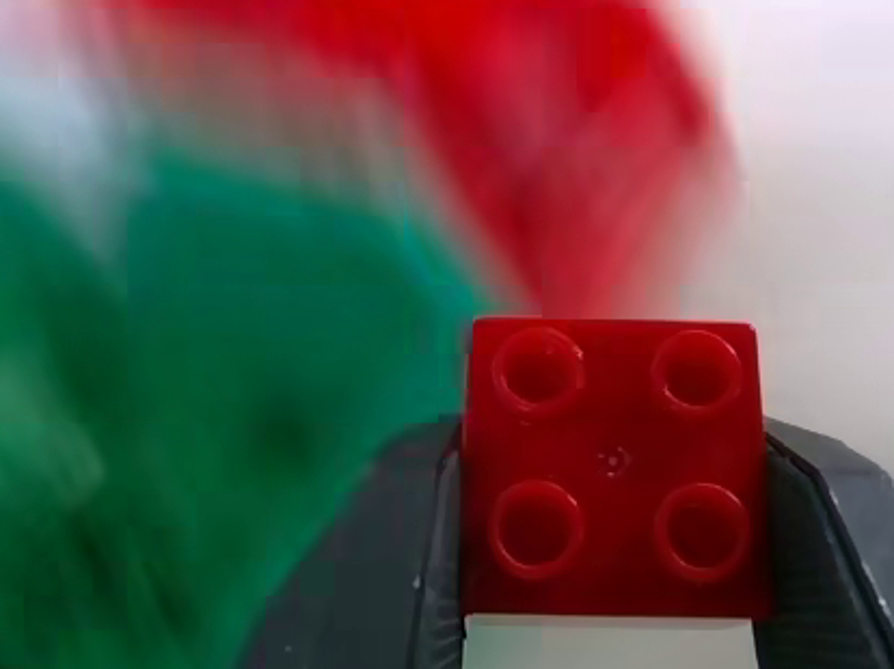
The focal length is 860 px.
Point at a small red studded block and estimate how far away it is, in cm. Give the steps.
Location: (612, 447)
Opposite edges: (616, 616), (620, 322)
Apparent span = √((620 - 616)² + (616 - 322)²) = 294 px
Actual span ≈ 3.2 cm
Distance from the camera = focal length × actual span / apparent span = 860 × 3.2 / 294 = 9.4 cm
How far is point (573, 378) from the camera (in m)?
0.092
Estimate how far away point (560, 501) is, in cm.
8.7
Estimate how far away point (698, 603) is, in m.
0.085
